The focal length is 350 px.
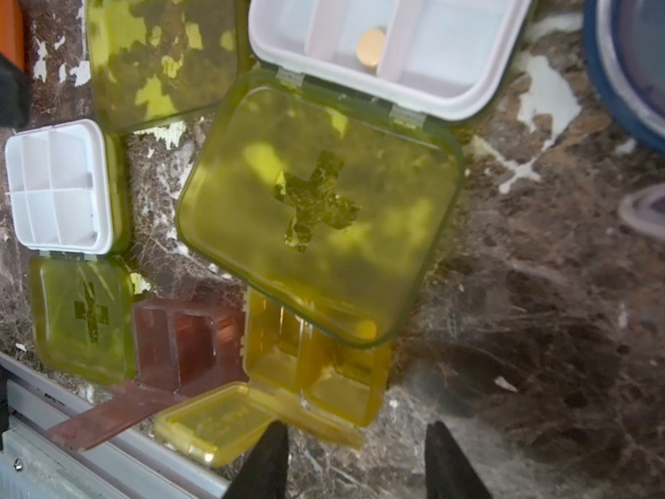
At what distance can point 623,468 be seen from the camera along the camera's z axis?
0.346 ft

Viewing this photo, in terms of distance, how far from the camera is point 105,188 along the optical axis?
189mm

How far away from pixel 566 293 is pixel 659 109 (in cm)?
5.2

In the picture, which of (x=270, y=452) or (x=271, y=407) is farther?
(x=271, y=407)

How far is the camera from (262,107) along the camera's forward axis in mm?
150

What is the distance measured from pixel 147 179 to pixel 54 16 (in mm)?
116

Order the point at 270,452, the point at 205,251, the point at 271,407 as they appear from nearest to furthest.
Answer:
the point at 270,452
the point at 271,407
the point at 205,251

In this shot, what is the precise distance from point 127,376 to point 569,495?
21.5cm

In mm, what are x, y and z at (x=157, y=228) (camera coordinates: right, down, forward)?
(-94, -11, 194)

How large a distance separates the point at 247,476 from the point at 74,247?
18.5 centimetres

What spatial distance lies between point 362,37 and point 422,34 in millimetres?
22

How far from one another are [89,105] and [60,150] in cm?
3.1

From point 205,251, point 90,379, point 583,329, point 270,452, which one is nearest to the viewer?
point 270,452

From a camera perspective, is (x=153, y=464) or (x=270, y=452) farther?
(x=153, y=464)

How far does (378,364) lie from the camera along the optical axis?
125 millimetres

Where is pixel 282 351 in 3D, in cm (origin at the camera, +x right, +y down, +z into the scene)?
(-2.1, 4.1, 15.3)

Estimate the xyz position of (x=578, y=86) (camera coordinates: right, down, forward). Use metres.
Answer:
(0.073, -0.045, 0.098)

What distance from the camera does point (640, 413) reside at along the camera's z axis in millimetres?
101

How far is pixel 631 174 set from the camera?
0.095m

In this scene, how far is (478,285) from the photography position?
0.389ft

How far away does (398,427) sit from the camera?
14.1 cm

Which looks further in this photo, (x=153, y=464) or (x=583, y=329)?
(x=153, y=464)

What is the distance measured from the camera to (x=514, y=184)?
0.359ft
